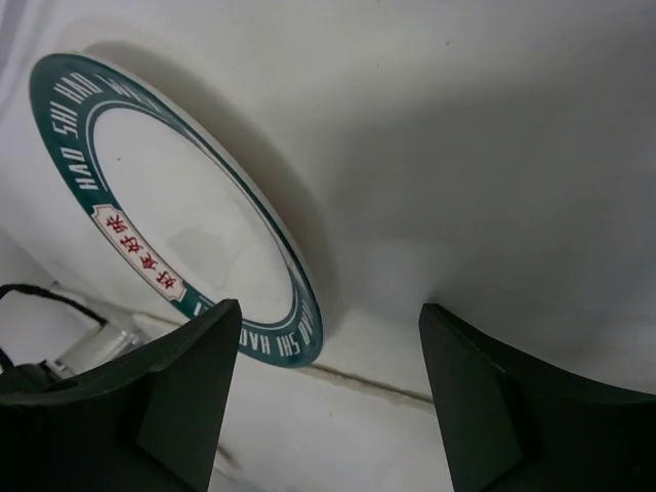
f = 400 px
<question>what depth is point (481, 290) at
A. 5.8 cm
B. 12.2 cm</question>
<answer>B.</answer>
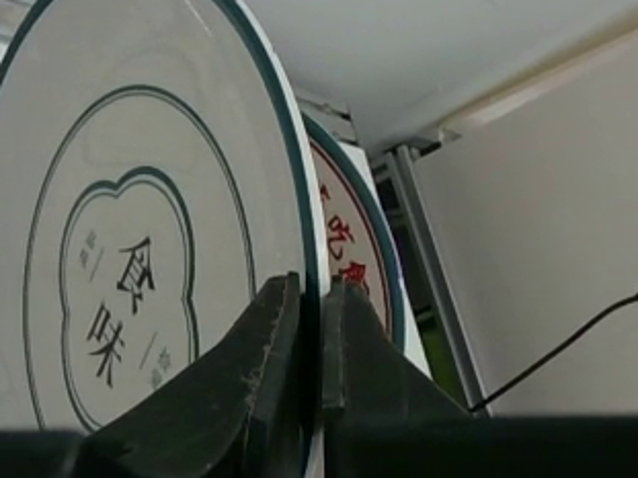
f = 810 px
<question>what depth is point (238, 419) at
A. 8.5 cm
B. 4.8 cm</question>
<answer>A.</answer>
